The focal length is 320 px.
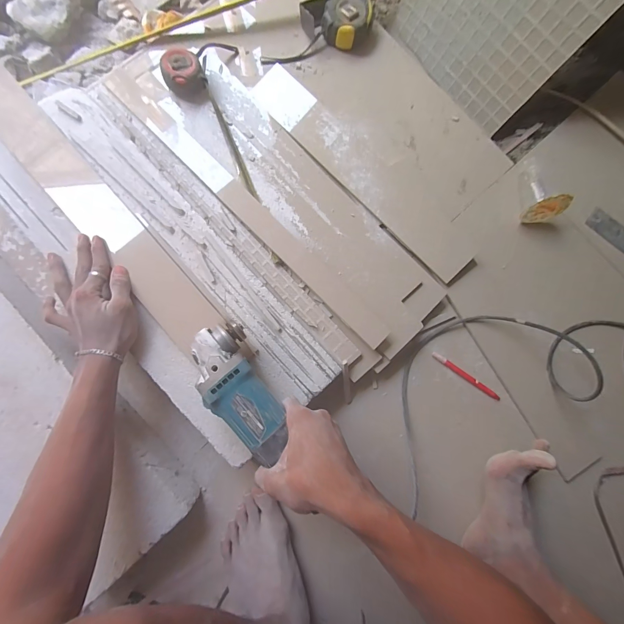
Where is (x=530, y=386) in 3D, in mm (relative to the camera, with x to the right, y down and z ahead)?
(353, 121, 524)

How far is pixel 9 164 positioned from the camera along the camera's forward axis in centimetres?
46.1

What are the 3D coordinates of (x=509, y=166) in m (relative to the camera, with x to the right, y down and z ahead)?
(0.356, -0.262, 0.583)

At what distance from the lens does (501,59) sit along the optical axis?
55.2cm

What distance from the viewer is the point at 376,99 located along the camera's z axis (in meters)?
0.576

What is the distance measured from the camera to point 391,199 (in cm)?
54.4

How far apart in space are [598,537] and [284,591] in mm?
500

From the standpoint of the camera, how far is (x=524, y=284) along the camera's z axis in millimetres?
560

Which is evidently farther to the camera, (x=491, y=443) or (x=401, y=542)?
(x=491, y=443)

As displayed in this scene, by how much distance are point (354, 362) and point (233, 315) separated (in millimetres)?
193

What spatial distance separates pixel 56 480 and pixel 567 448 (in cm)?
70.1

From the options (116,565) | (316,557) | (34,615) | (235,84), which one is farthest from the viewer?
(235,84)

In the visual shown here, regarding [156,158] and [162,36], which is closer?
[156,158]

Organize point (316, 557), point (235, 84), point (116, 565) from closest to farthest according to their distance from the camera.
1. point (116, 565)
2. point (316, 557)
3. point (235, 84)

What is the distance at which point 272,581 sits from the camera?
44.2 cm

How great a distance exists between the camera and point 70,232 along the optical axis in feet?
1.513

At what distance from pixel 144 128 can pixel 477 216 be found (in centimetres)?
56.7

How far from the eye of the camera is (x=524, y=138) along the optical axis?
0.590m

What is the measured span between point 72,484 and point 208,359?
18.0cm

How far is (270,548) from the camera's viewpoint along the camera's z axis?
1.506 ft

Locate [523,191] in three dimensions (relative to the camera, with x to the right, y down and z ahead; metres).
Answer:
(0.370, -0.210, 0.565)

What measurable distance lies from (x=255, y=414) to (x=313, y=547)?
0.927 feet

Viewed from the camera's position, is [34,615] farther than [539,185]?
No
